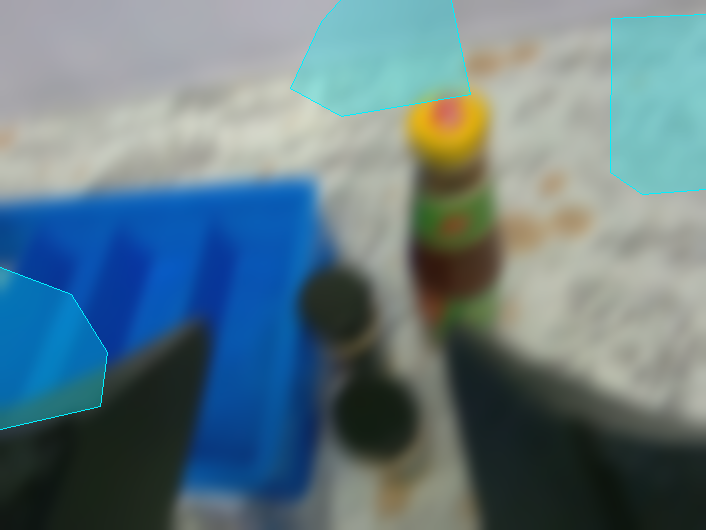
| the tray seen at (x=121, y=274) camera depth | 39.6 centimetres |
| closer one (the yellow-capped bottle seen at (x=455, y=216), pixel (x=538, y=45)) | the yellow-capped bottle seen at (x=455, y=216) |
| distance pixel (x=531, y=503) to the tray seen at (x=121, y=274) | 37.9 centimetres |
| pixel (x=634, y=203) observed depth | 38.1 centimetres |
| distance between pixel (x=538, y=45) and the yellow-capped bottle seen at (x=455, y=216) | 35.2 centimetres |
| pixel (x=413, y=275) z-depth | 28.4 centimetres |
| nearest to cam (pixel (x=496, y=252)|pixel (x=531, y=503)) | pixel (x=531, y=503) |
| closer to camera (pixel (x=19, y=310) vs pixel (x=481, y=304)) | pixel (x=481, y=304) |
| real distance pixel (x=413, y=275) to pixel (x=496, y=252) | 4.8 centimetres |
